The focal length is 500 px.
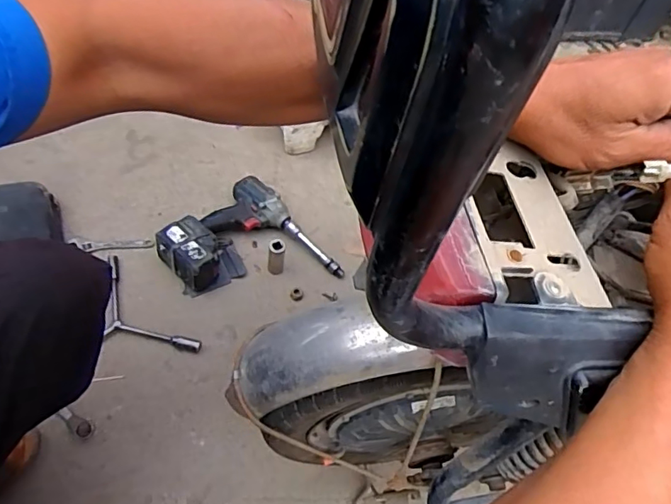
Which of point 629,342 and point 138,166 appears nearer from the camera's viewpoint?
point 629,342

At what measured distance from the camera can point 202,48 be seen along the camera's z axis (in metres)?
0.282

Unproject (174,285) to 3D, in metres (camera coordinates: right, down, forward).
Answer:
(-0.277, 0.057, 0.862)

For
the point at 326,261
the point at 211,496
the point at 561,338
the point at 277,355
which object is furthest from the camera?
the point at 326,261

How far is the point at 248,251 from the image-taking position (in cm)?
92.4

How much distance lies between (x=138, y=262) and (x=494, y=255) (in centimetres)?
74.6

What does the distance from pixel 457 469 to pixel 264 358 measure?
0.191 meters

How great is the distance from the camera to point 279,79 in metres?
0.290

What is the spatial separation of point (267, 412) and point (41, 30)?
14.10 inches

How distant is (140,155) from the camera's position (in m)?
1.000

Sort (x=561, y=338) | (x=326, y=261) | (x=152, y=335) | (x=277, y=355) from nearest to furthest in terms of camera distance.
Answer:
1. (x=561, y=338)
2. (x=277, y=355)
3. (x=152, y=335)
4. (x=326, y=261)

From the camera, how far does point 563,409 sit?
0.923ft

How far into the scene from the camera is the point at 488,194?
33.3 centimetres

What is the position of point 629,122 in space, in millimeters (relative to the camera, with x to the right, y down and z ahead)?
(164, -72, 280)

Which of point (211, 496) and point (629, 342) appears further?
point (211, 496)

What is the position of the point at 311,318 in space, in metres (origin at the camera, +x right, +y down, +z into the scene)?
(-0.022, 0.061, 0.457)

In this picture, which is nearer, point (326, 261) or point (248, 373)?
point (248, 373)

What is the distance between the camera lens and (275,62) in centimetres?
28.4

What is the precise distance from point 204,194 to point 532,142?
2.493ft

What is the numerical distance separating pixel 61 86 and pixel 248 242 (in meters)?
0.668

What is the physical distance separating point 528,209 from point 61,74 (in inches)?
10.62

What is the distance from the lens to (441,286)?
0.805 feet

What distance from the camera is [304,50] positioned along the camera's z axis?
277mm
